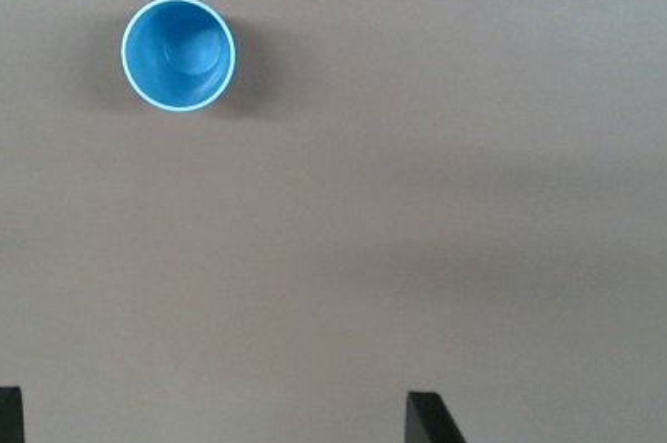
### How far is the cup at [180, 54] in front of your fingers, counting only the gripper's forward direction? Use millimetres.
399 millimetres

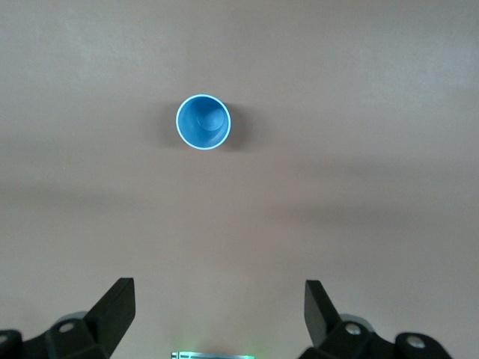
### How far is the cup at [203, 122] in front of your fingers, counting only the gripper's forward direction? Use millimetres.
367 millimetres

